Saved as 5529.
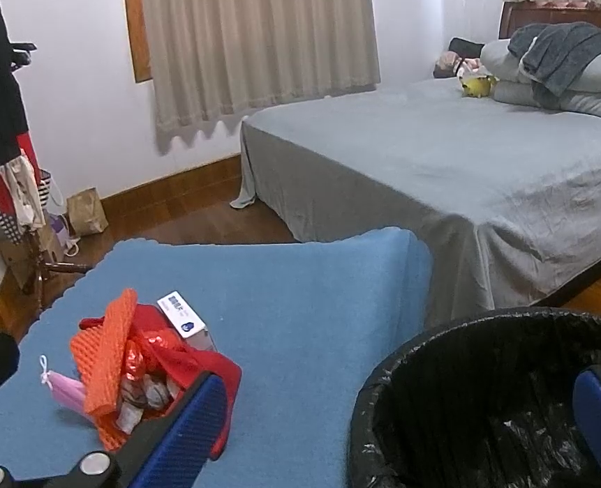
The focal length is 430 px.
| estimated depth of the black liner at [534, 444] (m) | 0.4 |
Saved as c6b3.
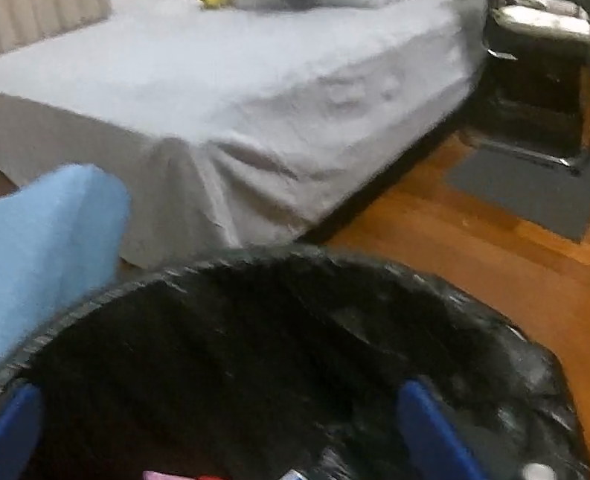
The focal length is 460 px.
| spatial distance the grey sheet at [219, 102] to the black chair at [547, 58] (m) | 1.1 |
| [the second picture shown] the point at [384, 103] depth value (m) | 1.1 |
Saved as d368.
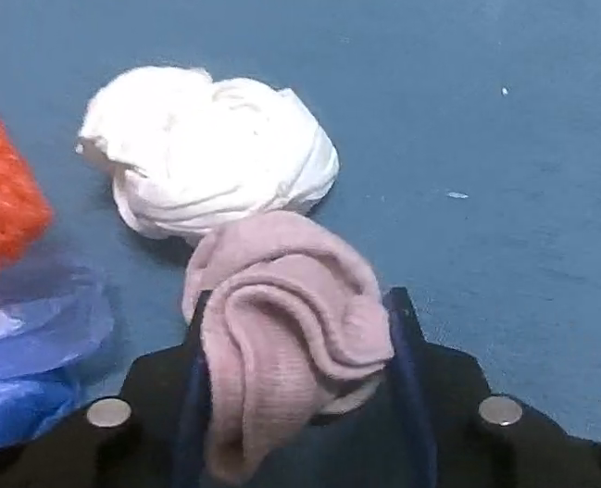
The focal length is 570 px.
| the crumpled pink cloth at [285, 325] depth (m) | 0.1 |
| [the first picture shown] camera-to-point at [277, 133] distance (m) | 1.8 |
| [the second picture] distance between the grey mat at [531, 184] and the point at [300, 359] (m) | 1.3 |
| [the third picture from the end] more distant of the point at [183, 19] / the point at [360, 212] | point at [183, 19] |
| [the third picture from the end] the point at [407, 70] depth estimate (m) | 3.0 |
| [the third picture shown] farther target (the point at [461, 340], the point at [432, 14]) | point at [432, 14] |
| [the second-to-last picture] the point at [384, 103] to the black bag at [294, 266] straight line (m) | 0.9 |
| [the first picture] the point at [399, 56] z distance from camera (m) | 3.0 |
